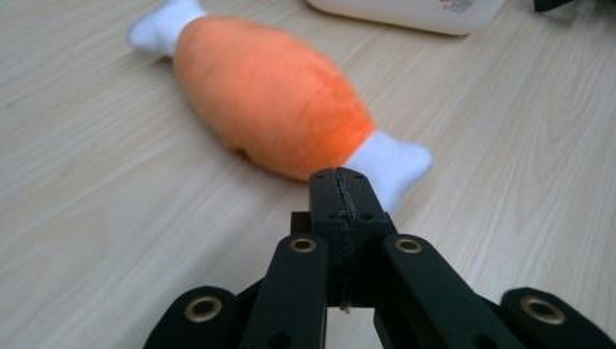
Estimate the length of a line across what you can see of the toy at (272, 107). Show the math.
Real span: about 6.5 cm
Edges: (245, 153), (310, 48)
Span in the image = sqrt((310 - 245)^2 + (153 - 48)^2) = 123 px
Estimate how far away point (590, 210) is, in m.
0.202
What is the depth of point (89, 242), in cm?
15.1
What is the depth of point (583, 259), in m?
0.183
